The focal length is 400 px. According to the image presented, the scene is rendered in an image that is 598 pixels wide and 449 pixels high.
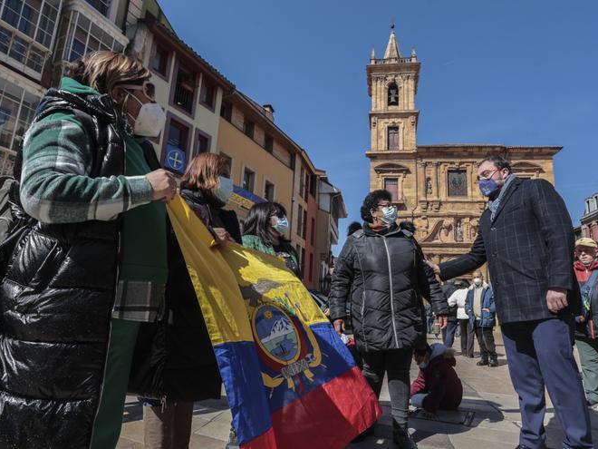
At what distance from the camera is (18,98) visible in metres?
12.4

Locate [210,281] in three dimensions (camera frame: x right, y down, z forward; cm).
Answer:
(-36, 23, 164)

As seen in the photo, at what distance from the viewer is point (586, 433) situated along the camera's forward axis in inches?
89.3

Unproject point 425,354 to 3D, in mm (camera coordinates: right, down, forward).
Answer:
(1135, 1161, 3484)

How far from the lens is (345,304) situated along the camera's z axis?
333cm

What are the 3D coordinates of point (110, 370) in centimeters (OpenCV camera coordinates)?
(-61, 47, 133)

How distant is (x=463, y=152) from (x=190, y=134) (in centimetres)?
3307

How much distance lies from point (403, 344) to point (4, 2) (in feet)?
49.5

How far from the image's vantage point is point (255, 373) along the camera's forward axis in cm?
156

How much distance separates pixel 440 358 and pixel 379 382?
3.79ft

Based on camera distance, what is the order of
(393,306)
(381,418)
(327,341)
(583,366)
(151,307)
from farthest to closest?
(583,366) → (381,418) → (393,306) → (327,341) → (151,307)

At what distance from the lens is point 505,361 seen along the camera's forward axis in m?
8.26

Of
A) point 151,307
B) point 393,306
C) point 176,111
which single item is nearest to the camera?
point 151,307

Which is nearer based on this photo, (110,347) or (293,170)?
(110,347)

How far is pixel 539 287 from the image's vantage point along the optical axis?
8.16 ft

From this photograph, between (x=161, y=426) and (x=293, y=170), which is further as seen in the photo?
(x=293, y=170)

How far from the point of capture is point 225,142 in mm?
20337

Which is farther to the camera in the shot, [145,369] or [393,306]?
[393,306]

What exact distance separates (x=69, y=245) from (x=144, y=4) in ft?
63.2

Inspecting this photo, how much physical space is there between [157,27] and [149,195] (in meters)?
17.5

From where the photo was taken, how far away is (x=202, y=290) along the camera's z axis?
159 centimetres

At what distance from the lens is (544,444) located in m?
2.48

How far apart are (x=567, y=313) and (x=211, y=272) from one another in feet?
7.39
